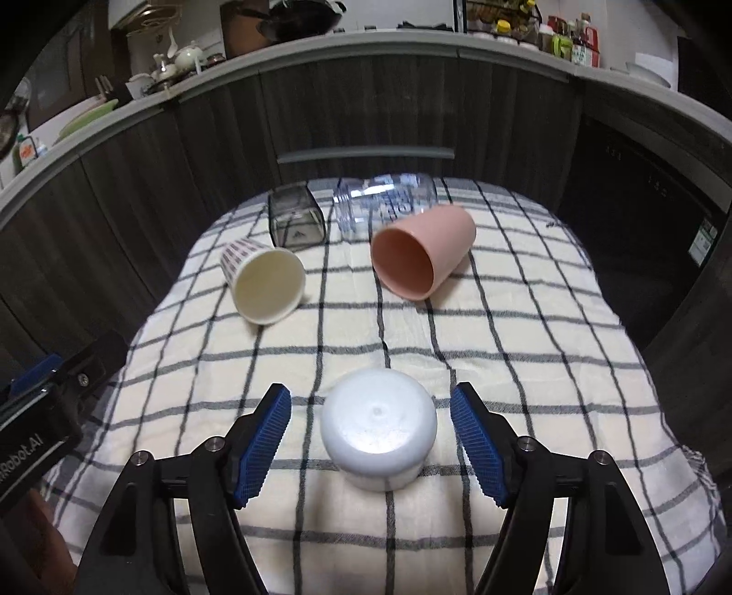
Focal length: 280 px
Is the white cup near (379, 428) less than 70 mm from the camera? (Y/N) N
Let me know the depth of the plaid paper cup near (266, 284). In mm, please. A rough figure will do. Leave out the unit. 242
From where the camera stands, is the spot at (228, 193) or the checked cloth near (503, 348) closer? checked cloth near (503, 348)
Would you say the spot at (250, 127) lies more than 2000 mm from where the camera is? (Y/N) N
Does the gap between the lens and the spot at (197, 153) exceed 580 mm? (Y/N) Y
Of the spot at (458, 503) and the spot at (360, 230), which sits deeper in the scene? spot at (360, 230)
